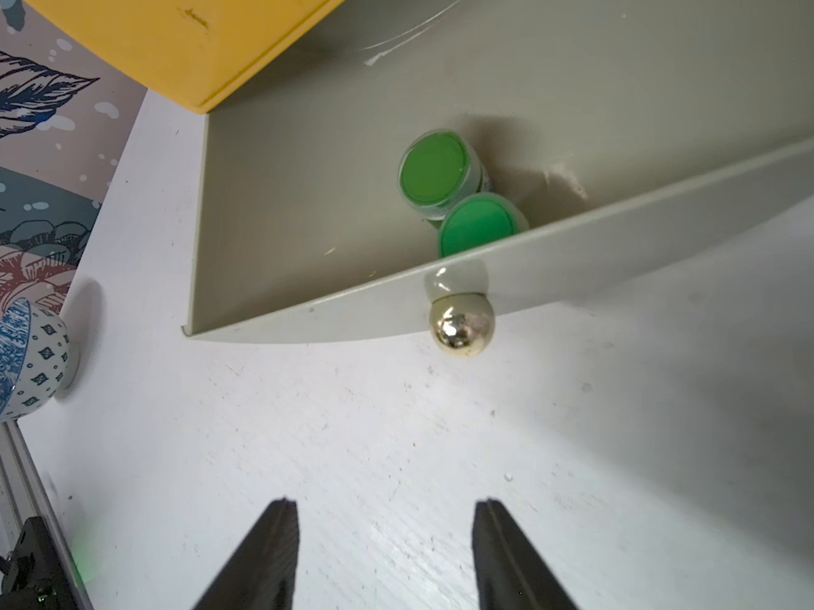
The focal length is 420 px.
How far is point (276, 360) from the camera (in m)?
0.275
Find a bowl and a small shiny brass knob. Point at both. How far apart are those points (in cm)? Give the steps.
Bowl: at (31, 363), depth ≈ 38.5 cm
Small shiny brass knob: at (462, 314), depth ≈ 14.1 cm
Difference in the image plane ≈ 35.8 cm
Depth difference = 38.5 - 14.1 = 24.4 cm
Total distance = sqrt(difference in the image plane^2 + depth difference^2) = sqrt(35.8^2 + 24.4^2) = 43.3 cm
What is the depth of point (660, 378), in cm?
15.6
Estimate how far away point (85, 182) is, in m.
0.556
